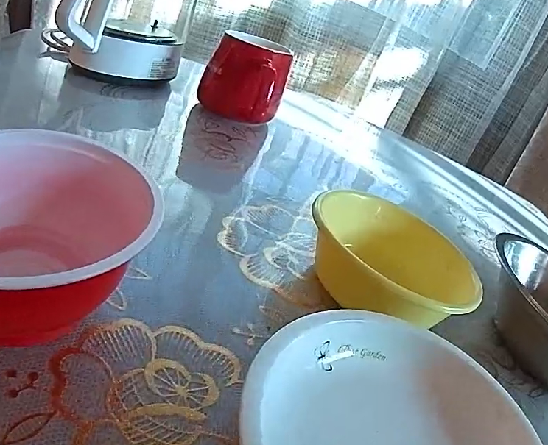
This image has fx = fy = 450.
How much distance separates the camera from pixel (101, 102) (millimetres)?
402 millimetres.
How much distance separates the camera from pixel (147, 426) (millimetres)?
150 millimetres.
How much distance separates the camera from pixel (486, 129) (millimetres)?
993 millimetres.
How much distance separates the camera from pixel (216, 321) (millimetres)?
212 millimetres.
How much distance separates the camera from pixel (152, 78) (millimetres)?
475 millimetres.
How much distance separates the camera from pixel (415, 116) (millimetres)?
1013 millimetres.
